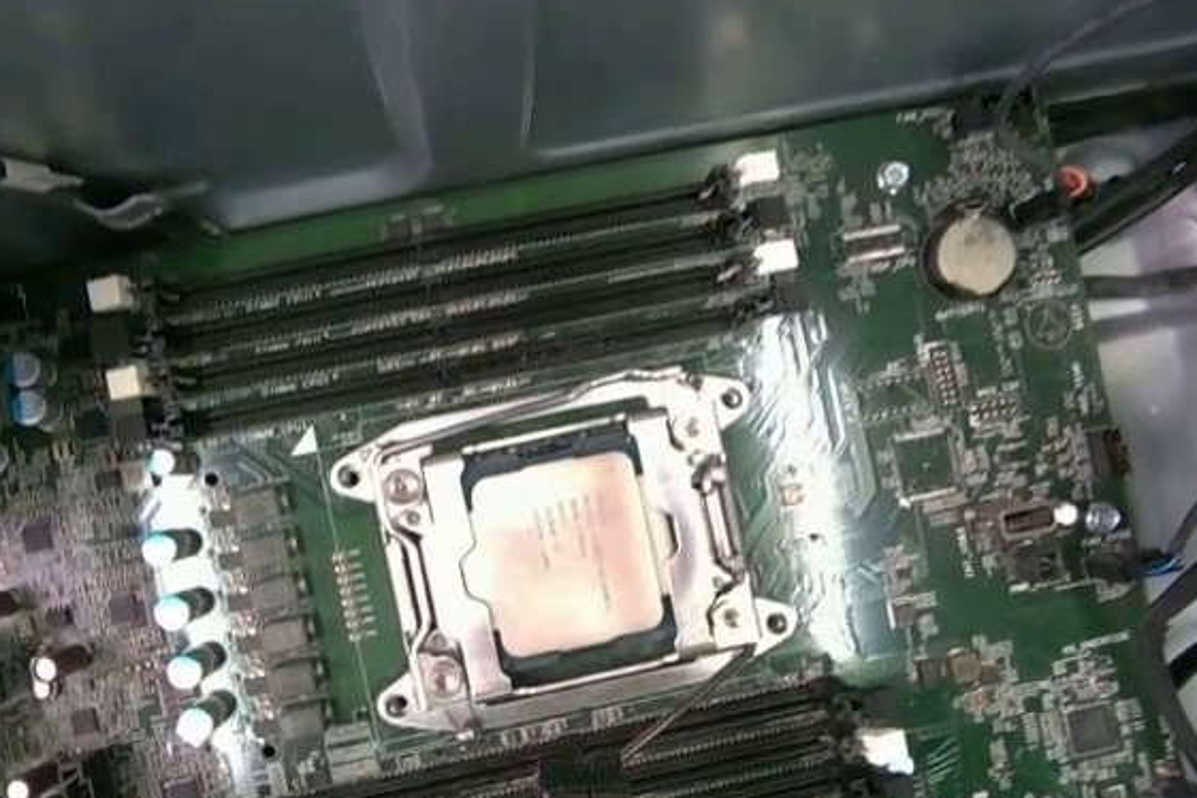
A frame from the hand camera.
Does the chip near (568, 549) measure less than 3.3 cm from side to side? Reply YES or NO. NO
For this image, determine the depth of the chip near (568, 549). roughly 19.7 cm
